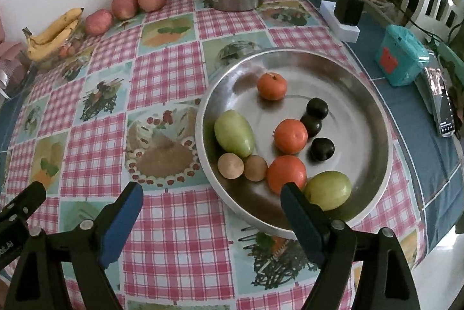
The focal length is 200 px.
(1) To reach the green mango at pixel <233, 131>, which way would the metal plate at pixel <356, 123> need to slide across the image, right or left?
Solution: left
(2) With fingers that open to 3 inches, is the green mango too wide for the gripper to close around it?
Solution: no
